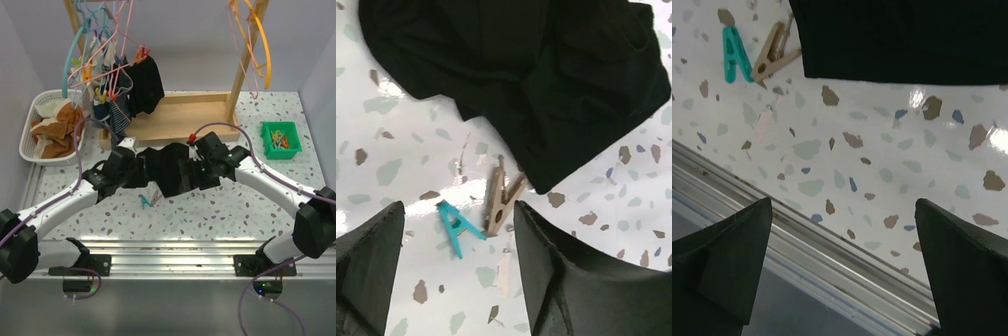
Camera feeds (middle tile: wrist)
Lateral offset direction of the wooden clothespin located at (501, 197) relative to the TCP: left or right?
right
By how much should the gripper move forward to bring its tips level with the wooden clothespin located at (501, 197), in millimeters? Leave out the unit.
62
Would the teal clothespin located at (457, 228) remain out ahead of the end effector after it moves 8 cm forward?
nope
